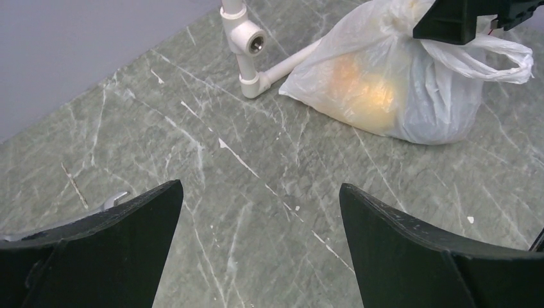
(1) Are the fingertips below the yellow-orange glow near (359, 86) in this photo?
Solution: Yes.
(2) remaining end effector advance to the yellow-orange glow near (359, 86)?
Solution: 10.5 in.
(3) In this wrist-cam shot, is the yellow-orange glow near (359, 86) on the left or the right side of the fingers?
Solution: Right.
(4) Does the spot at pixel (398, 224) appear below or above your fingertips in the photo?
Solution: Below.
